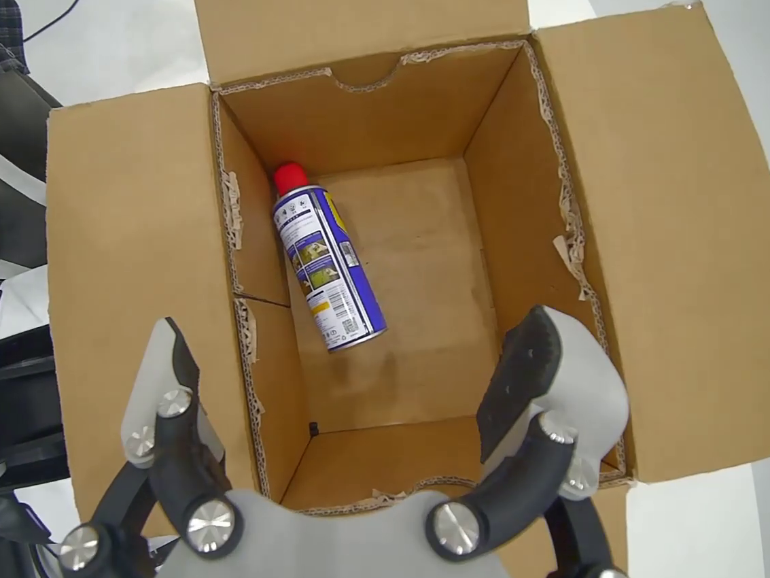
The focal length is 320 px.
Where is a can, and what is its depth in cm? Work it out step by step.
Location: (327, 262)
Edge pixels: (282, 164), (360, 343)
Size in the image = sqrt((360 - 282)^2 + (343 - 164)^2) = 195 px
Actual size ≈ 19.6 cm
Depth = focal length * actual size / size in the image = 320 * 19.6 / 195 = 32.2 cm
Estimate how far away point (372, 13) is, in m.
0.21
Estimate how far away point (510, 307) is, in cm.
31.4
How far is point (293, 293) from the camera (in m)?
0.36
